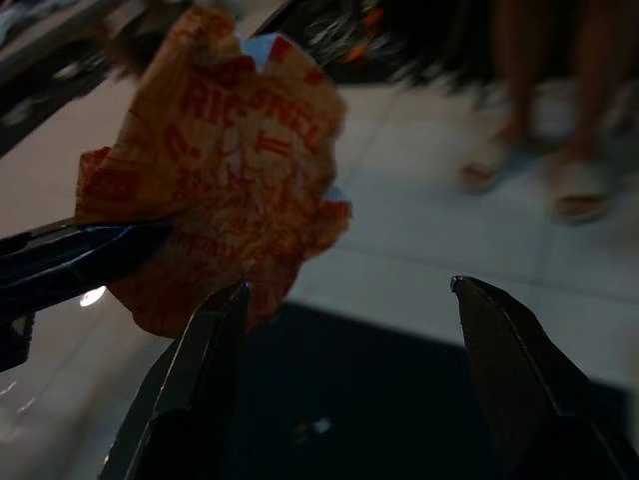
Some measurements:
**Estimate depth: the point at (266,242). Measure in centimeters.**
About 21.3 cm

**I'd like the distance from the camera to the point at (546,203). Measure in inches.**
About 39.2 in

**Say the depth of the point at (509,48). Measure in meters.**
About 0.931 m

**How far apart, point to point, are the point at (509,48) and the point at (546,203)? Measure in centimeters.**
About 37.9 cm

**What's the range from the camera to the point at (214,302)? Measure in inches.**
About 3.6 in

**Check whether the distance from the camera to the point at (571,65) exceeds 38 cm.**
Yes

